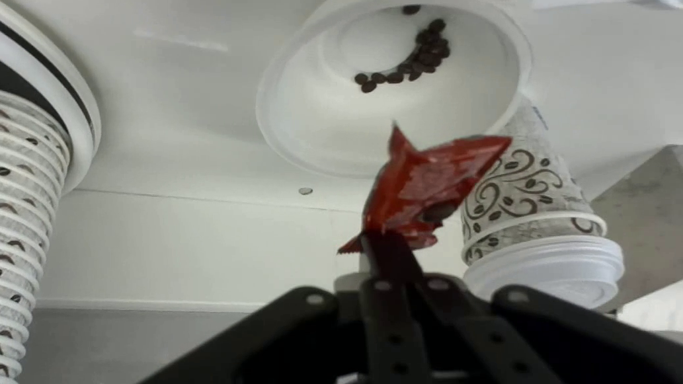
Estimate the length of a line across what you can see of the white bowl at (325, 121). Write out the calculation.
Physical size ≈ 14.7 cm
Edges: (257, 120), (515, 24)
Apparent size = √((515 - 257)² + (120 - 24)²) = 275 px
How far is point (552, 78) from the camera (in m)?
0.341
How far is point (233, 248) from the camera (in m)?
0.455
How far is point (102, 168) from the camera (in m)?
0.417
